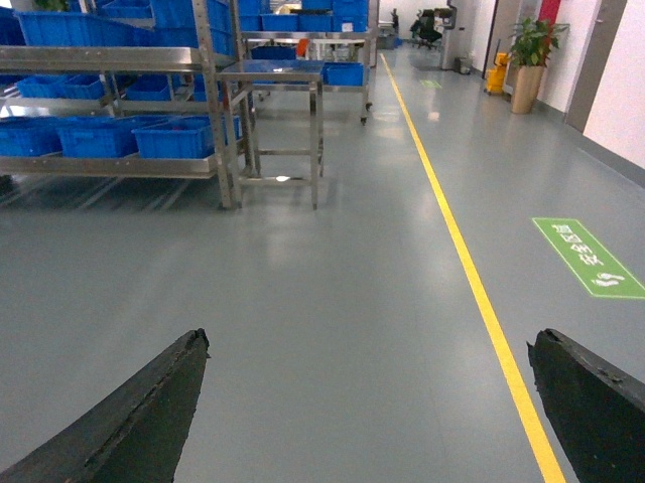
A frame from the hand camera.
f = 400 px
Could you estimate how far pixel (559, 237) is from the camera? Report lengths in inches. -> Approximately 87.4 in.
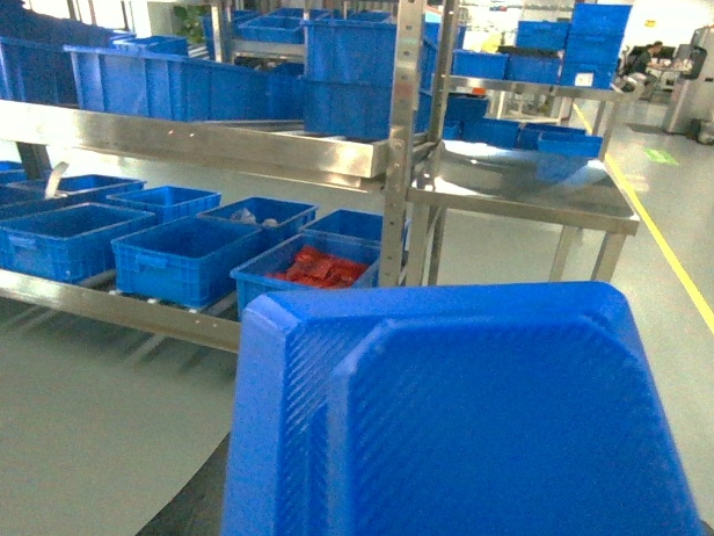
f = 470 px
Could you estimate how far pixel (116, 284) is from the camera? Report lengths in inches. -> Approximately 59.5 in.
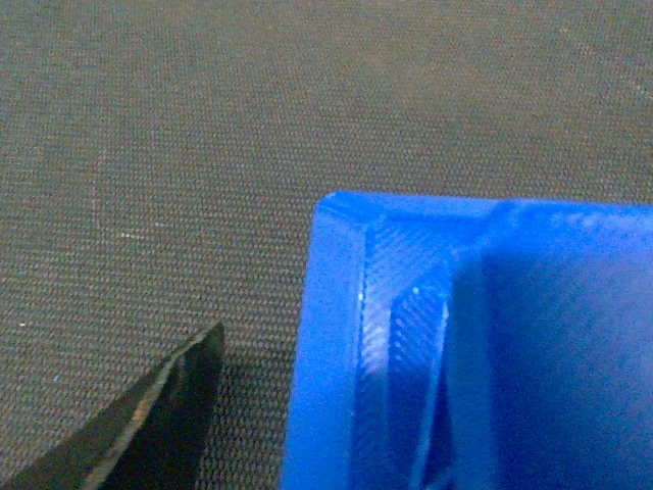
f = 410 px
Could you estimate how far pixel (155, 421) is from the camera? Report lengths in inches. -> Approximately 2.8 in.
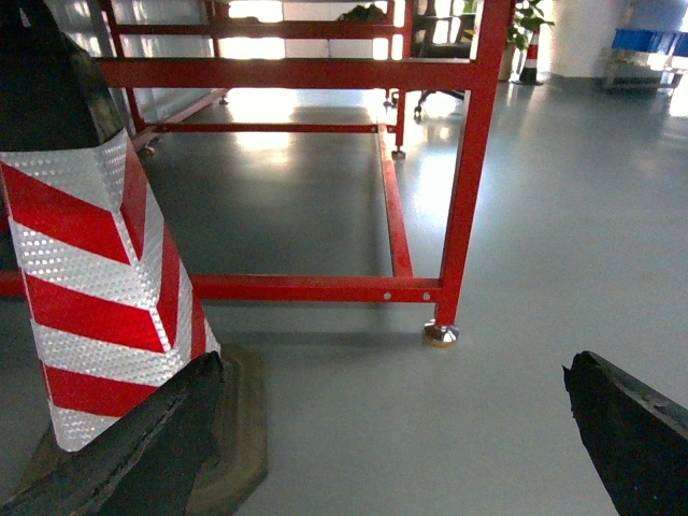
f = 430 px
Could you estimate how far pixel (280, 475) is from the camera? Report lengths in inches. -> Approximately 26.9 in.
